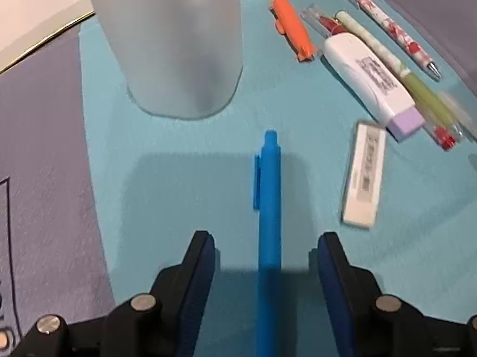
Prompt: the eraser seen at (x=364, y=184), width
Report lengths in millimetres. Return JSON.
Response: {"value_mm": 17}

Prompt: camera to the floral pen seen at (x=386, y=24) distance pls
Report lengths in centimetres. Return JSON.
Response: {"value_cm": 22.2}

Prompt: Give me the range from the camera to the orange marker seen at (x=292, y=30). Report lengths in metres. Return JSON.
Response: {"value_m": 0.209}

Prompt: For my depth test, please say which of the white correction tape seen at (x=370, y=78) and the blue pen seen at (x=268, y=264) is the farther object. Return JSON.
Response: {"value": "white correction tape"}

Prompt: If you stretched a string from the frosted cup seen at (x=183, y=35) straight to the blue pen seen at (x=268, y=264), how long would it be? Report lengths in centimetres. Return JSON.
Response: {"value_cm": 10.5}

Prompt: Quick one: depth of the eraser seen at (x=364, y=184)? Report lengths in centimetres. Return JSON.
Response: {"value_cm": 15.3}

